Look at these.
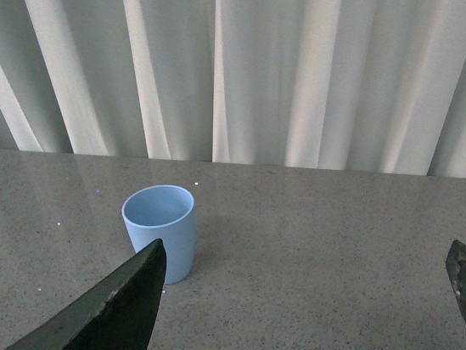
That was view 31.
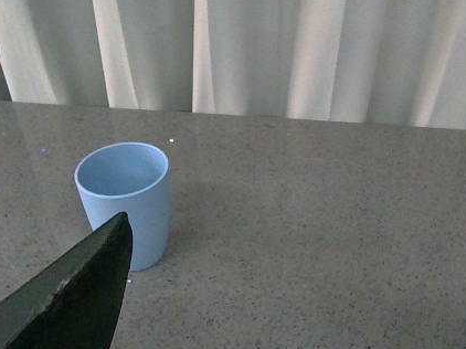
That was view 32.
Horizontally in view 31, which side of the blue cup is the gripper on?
right
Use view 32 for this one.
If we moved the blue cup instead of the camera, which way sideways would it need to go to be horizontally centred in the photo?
right
